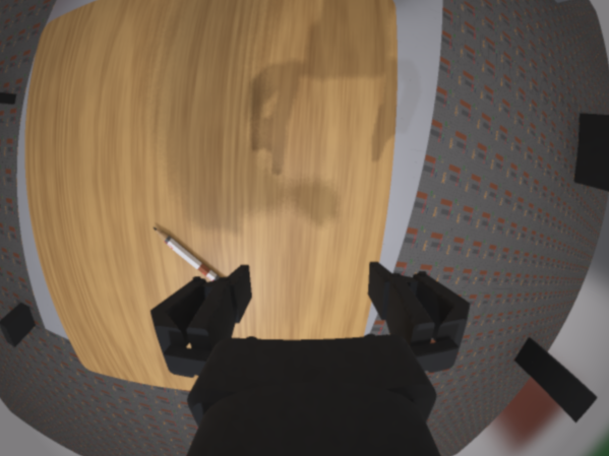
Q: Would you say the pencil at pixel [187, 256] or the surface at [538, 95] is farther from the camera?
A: the surface at [538, 95]
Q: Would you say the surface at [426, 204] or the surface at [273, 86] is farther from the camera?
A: the surface at [426, 204]
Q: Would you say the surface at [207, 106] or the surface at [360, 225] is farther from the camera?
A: the surface at [360, 225]
